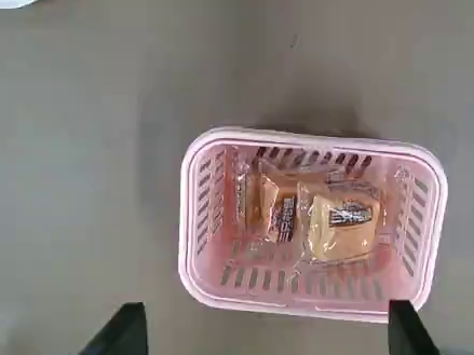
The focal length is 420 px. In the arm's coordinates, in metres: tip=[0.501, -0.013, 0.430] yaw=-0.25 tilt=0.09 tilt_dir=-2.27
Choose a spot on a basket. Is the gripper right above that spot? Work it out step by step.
Basket: pixel (312, 219)
Where the gripper would land: (300, 137)
Error right in the image ≈ 0.016 m
Error up in the image ≈ -0.079 m
Image right, in the arm's axes = (cos(yaw), sin(yaw)) = (cos(-0.25), sin(-0.25)) = (0.969, -0.247)
Image up, in the arm's axes = (-sin(yaw), cos(yaw)) = (0.247, 0.969)
Move = error right · image right + error up · image up = 0.016 · (0.969, -0.247) + (-0.079) · (0.247, 0.969) = (-0.004, -0.081) m
New position = tip + move = (0.501, -0.013) + (-0.004, -0.081) = (0.497, -0.094) m
Length of the move = √((-0.004)² + (-0.081)²) = 0.081 m
Lined up (within 0.02 m)? 0.081 ≥ 0.02, so no
